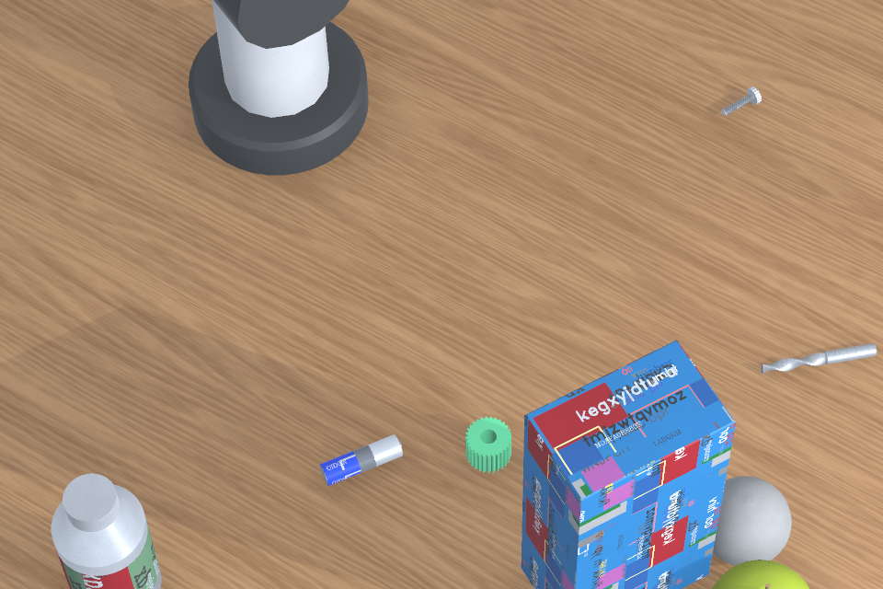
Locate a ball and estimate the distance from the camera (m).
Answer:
(751, 521), 1.342 m

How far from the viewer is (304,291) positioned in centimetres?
149.4

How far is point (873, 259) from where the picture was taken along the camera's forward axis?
4.917ft

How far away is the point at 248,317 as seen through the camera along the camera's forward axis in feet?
4.871

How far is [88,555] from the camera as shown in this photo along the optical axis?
130.3cm

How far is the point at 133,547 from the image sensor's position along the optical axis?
1312mm

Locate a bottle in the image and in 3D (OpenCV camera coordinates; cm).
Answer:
(104,537), at (-18.9, 13.6, 130.0)

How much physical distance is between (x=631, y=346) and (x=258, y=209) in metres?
0.265

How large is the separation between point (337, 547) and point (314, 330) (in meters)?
0.154

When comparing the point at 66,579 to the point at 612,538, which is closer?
the point at 612,538

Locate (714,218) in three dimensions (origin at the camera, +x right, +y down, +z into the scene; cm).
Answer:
(17.9, -5.0, 151.9)

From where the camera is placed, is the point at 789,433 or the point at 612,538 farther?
the point at 789,433

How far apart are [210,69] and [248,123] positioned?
0.175ft

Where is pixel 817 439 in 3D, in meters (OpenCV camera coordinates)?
(0.232, 0.089, 1.429)

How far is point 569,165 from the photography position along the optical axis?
1.544 meters

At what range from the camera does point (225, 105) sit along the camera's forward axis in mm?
1533

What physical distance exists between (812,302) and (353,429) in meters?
0.305

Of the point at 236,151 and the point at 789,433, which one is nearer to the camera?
the point at 789,433

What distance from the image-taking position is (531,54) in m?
1.595
